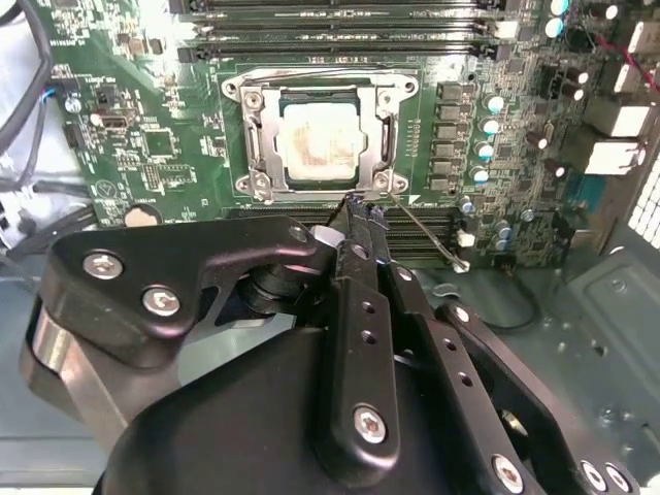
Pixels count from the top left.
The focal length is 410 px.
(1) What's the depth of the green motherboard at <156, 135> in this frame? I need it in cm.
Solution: 22.9 centimeters or so.
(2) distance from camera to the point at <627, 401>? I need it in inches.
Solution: It's about 7.0 inches away.
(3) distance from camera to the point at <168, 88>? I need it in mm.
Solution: I'd estimate 215 millimeters.
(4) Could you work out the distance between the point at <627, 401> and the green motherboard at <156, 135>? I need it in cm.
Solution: Around 26.8 centimeters, point to point.
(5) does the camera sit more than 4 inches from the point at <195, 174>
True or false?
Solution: true
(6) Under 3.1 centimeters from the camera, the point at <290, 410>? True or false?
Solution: false
